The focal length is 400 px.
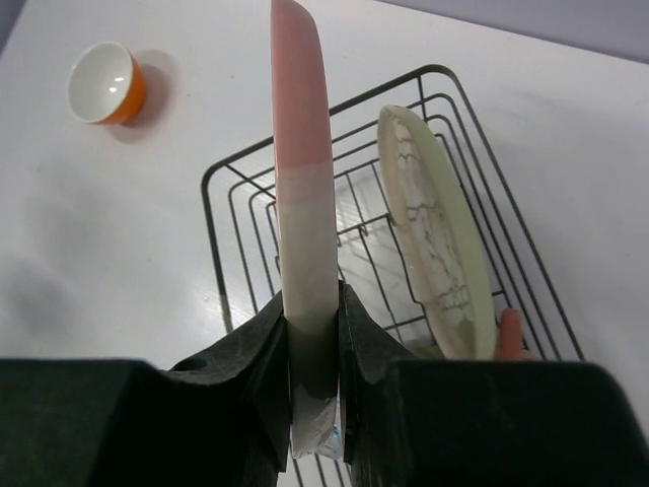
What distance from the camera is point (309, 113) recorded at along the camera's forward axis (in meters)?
0.112

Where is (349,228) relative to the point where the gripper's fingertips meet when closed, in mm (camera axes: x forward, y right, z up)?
(293, 24, 32)

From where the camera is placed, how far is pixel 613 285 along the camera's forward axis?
357 millimetres

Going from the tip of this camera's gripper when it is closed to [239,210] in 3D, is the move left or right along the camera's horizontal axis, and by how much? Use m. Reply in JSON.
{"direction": "left", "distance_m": 0.110}

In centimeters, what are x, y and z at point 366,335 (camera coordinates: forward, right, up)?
(9.3, 0.8, -2.2)

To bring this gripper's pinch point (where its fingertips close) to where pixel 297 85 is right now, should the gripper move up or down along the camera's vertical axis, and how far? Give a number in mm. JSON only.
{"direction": "up", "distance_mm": 62}

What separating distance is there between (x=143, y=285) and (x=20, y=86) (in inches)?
17.70

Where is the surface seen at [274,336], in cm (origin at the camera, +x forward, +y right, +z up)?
(9.3, -1.4, -2.2)

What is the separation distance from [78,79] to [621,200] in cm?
68.1

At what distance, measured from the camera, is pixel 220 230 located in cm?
50.0

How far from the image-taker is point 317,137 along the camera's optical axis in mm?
112

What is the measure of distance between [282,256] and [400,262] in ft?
1.054

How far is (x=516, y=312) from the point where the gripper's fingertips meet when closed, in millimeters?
249

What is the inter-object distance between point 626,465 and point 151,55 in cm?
68.8

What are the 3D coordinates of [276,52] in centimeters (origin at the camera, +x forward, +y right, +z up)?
(11.6, -1.6, 5.5)

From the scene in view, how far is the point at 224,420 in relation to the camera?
0.051 m

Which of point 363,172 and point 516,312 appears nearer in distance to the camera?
point 516,312

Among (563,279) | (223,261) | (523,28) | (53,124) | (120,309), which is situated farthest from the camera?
(53,124)

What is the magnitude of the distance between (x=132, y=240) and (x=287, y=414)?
51.4 centimetres

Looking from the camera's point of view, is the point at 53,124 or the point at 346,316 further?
the point at 53,124

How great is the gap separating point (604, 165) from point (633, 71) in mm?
95

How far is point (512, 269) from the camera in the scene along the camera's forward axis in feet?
1.263

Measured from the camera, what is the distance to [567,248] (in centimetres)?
37.3

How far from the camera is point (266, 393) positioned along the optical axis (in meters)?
0.073

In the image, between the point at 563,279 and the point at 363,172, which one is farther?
the point at 363,172

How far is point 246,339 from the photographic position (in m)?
0.090

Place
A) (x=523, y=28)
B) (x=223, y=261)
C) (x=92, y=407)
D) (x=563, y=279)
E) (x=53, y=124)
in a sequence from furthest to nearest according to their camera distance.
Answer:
(x=53, y=124), (x=223, y=261), (x=523, y=28), (x=563, y=279), (x=92, y=407)
